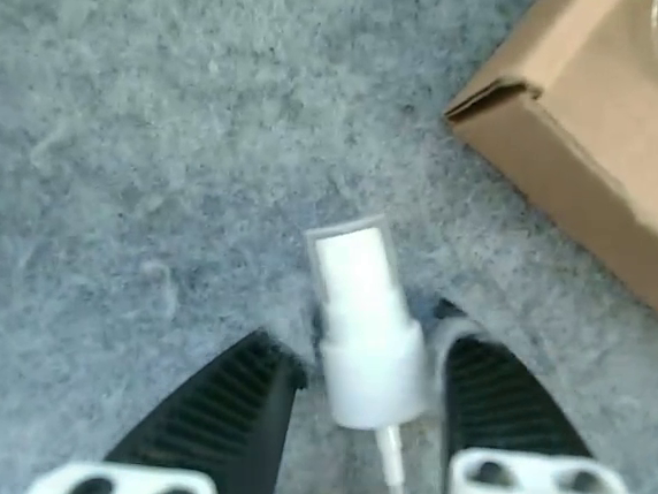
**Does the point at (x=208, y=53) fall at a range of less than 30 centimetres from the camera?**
yep

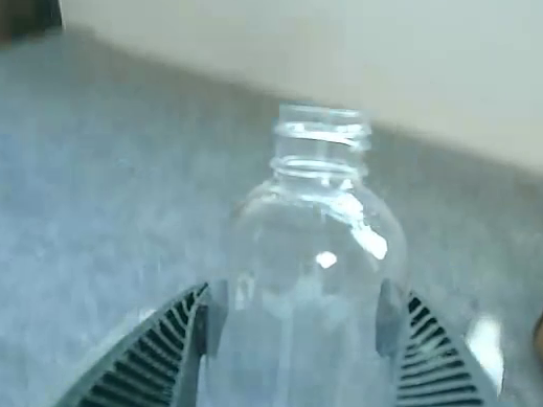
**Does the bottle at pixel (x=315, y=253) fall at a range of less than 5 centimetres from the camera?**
nope

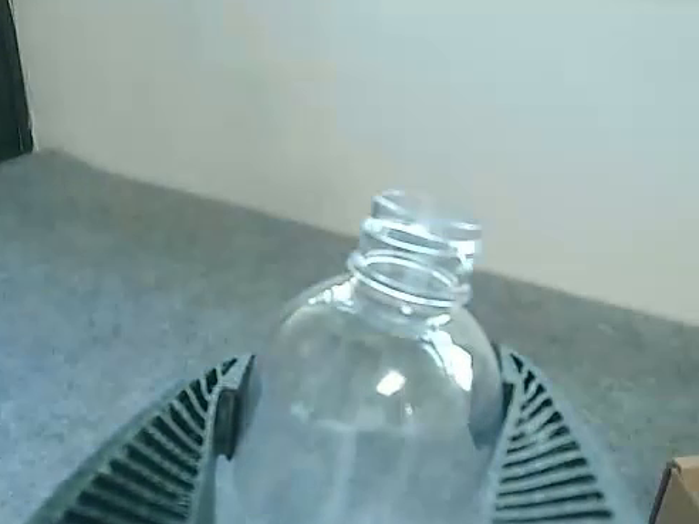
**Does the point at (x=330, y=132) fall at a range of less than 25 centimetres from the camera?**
nope

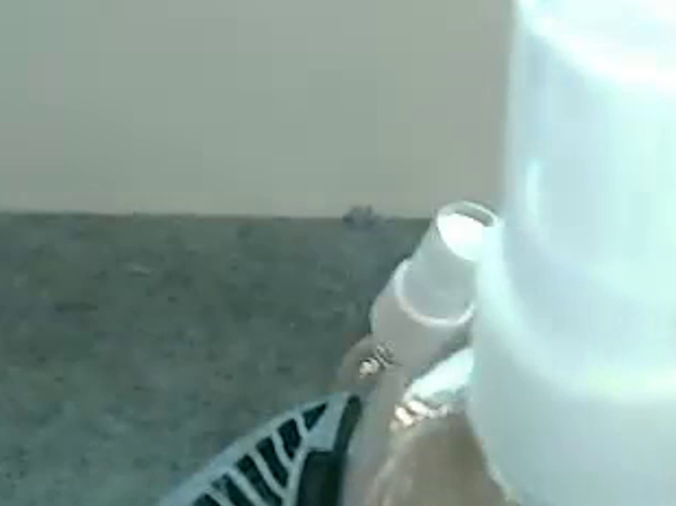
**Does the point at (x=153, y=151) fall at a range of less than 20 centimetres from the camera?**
nope

